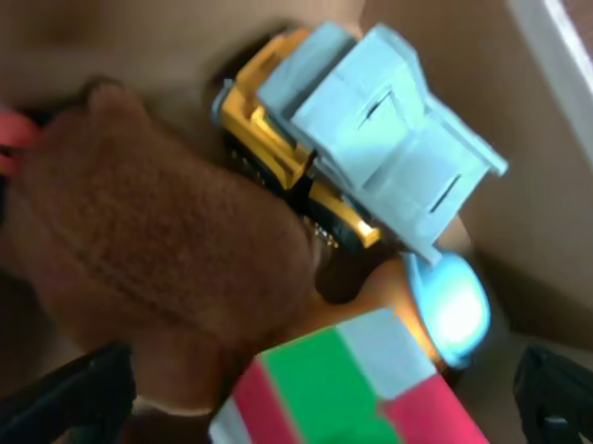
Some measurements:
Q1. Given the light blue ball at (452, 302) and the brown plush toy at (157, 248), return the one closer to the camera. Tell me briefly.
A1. It's the brown plush toy.

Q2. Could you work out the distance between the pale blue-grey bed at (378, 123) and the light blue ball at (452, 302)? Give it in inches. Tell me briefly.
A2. I get 2.9 inches.

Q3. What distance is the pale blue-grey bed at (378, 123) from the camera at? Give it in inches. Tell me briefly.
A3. Roughly 5.2 inches.

